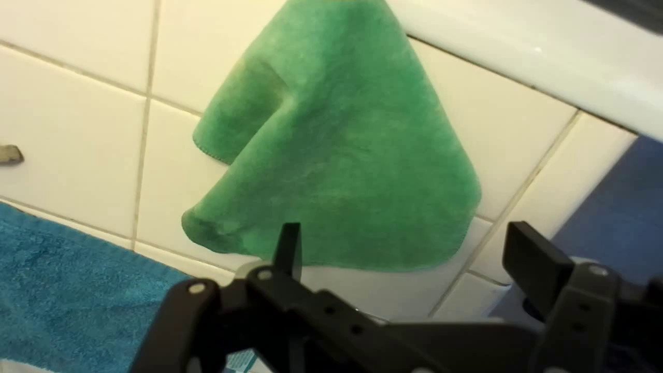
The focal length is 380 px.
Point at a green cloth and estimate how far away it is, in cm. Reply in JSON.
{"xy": [342, 156], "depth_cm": 22.0}
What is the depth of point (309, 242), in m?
0.252
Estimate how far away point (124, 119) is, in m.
0.231
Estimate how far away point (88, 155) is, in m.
0.245
